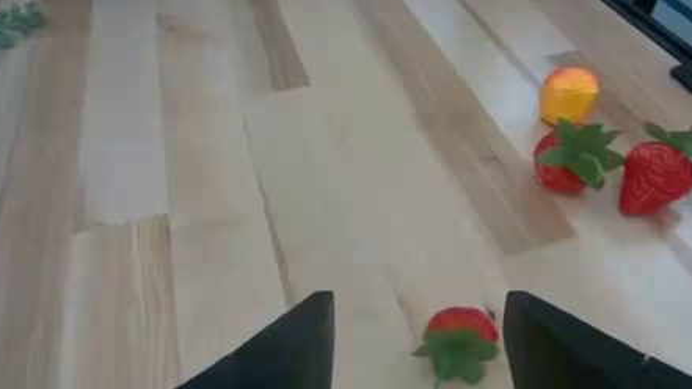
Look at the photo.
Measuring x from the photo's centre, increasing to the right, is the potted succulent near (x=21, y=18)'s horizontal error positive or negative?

negative

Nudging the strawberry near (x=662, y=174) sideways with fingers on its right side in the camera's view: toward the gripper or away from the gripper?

toward the gripper

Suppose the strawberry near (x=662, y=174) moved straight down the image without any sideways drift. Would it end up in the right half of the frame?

yes

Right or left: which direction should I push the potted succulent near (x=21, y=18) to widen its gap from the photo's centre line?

left

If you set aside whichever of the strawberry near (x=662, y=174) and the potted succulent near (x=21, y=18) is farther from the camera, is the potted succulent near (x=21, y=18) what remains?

no

